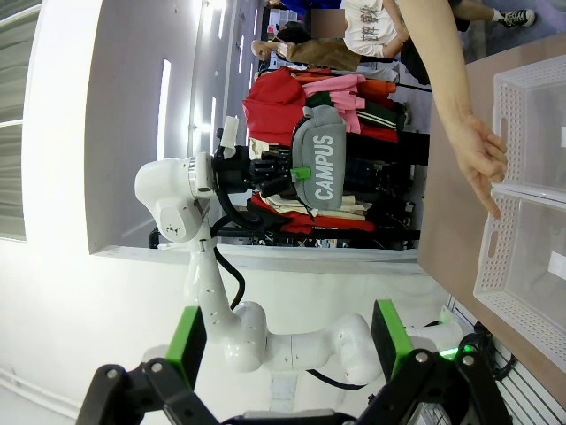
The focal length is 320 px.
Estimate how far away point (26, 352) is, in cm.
194.1
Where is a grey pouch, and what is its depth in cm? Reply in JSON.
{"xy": [319, 135], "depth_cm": 55.0}
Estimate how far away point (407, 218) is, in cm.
300.5
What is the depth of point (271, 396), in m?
2.024
